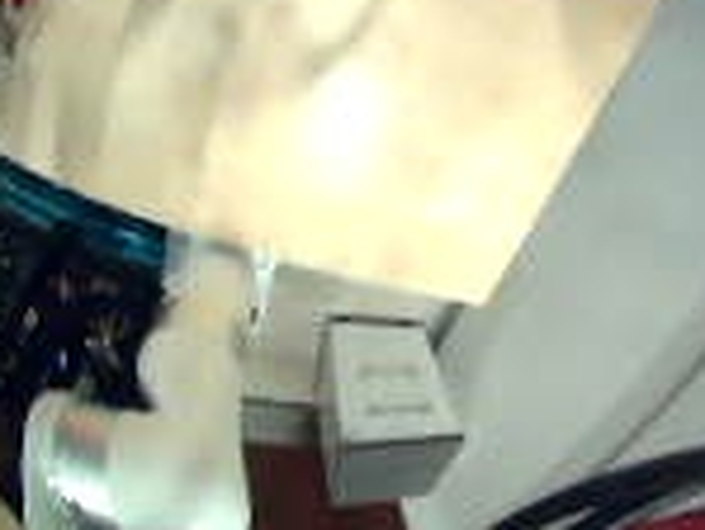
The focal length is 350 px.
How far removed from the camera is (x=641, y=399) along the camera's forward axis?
1.924 feet

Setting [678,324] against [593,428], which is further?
[593,428]

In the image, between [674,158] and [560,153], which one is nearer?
[560,153]

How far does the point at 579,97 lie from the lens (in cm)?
31.4

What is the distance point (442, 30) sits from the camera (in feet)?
0.928

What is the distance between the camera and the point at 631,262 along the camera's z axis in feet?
2.089

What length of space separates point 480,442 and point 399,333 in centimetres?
49.4

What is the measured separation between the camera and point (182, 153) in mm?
349

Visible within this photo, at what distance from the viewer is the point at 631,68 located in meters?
0.636

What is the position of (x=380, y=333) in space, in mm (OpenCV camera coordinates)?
(98, 258, 1371)

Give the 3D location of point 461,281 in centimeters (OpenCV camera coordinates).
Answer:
(14.1, 2.4, 46.1)

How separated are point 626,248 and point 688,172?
0.233 metres

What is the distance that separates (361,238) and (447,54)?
0.719 feet

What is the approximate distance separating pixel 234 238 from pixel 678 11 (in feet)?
3.602

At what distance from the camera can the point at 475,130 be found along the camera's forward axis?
0.341 meters

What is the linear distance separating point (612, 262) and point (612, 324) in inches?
5.97

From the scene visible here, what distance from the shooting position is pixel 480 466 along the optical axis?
1088mm

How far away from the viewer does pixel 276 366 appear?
1574 millimetres

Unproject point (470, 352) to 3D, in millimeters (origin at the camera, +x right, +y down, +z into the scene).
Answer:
(390, 315, 1194)

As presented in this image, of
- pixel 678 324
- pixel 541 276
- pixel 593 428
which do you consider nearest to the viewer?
pixel 678 324

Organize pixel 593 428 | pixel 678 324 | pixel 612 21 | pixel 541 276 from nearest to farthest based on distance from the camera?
pixel 612 21, pixel 678 324, pixel 593 428, pixel 541 276

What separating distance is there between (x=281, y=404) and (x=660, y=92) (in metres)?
1.944

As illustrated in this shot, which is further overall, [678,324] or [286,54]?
[678,324]
